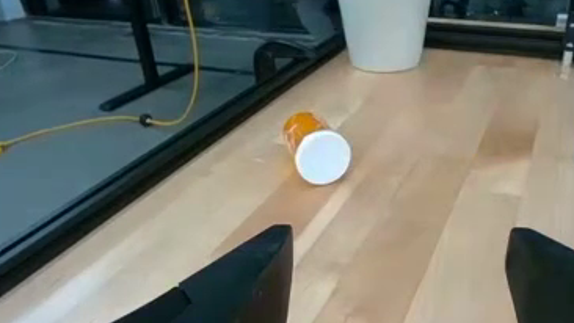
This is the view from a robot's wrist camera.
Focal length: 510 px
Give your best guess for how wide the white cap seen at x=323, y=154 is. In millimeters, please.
Something like 44 mm.

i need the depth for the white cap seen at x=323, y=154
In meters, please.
I'd estimate 0.407 m.

